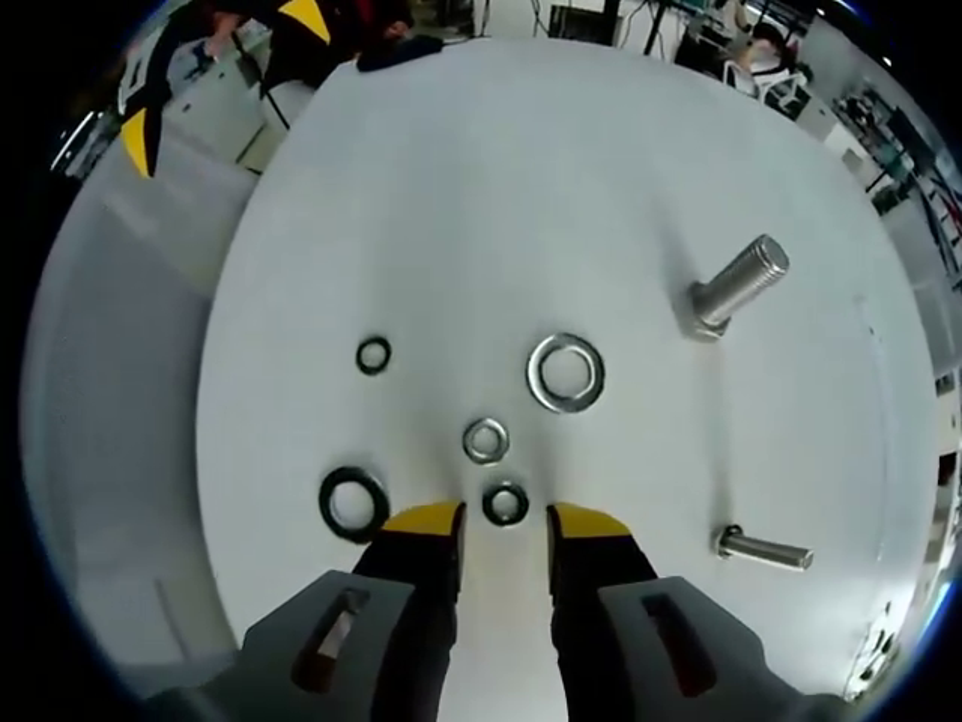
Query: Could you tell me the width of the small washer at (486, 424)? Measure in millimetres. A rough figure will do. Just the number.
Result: 18
